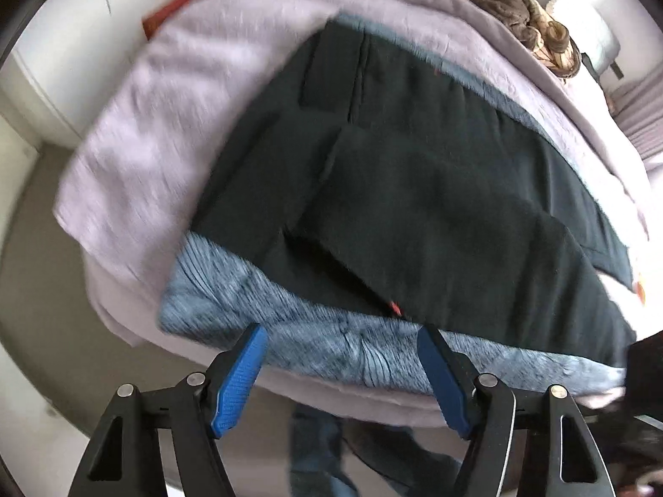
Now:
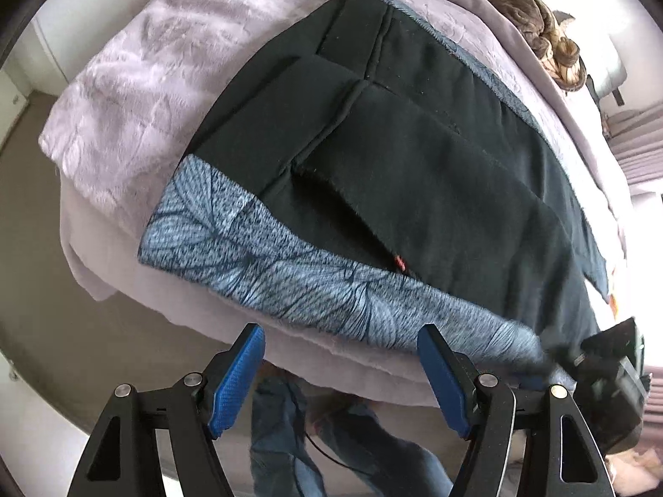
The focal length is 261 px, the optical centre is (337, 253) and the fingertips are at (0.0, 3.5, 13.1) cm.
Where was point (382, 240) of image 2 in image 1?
[375, 289]
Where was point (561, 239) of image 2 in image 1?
[571, 248]
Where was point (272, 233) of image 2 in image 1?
[271, 297]
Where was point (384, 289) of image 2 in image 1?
[377, 337]
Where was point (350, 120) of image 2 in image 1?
[334, 174]
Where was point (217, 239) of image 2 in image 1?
[222, 310]
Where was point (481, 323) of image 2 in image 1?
[483, 351]
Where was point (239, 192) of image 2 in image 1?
[237, 264]
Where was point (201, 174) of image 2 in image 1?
[202, 253]
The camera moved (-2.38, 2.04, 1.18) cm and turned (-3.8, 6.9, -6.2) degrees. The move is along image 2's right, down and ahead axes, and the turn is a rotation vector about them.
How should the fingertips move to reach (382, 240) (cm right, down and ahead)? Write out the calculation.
In image 1: (375, 289)
Lens distortion: small
Without the rotation = (375, 289) rotated by (3.8, -6.9, 6.2) degrees = (340, 273)
Parallax in x = 340 - 382 = -42 px
Pixels from centre = 340 - 337 = 3 px
Depth = (focal length * move right - pixels from centre * move ahead) / parallax = (261 * (-2.38) - 3 * 1.18) / (-42) = (-621.18 - 3.54) / (-42) = -624.72 / (-42) = 14.9 cm
Right of the camera = (x - centre x) * depth / focal length = (382 - 337) * 14.9 / 261 = 2.6 cm
Down from the camera = (y - centre y) * depth / focal length = (240 - 253) * 14.9 / 261 = -0.7 cm
Offset = (right, down, depth) - fingertips = (2.6, -0.7, 14.9) - (0.0, 3.5, 13.1) = (2.6, -4.2, 1.8) cm
Between the fingers? no
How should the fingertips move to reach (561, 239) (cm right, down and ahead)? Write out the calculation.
In image 1: (571, 248)
Lens distortion: large, but it has little effect on this depth
Without the rotation = (571, 248) rotated by (3.8, -6.9, 6.2) degrees = (520, 253)
Parallax in x = 520 - 561 = -41 px
Pixels from centre = 520 - 337 = 183 px
Depth = (focal length * move right - pixels from centre * move ahead) / parallax = (261 * (-2.38) - 183 * 1.18) / (-41) = (-621.18 - 215.94) / (-41) = -837.12 / (-41) = 20.4 cm
Right of the camera ~ 24.2 cm
Down from the camera ~ -1.5 cm
Offset = (right, down, depth) - fingertips = (24.2, -1.5, 20.4) - (0.0, 3.5, 13.1) = (24.2, -5.0, 7.3) cm
Between the fingers? no
